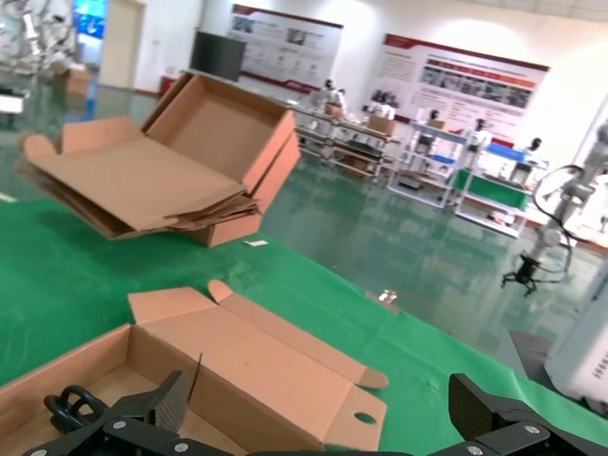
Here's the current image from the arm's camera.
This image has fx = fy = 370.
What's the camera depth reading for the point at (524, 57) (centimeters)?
524

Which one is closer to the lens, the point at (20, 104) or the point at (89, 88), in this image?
point at (20, 104)

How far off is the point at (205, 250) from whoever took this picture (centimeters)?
73

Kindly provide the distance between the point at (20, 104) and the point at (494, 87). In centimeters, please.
598

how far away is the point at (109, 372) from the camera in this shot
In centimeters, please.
40

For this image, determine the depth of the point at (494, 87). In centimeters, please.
538

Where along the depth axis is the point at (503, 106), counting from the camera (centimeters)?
536

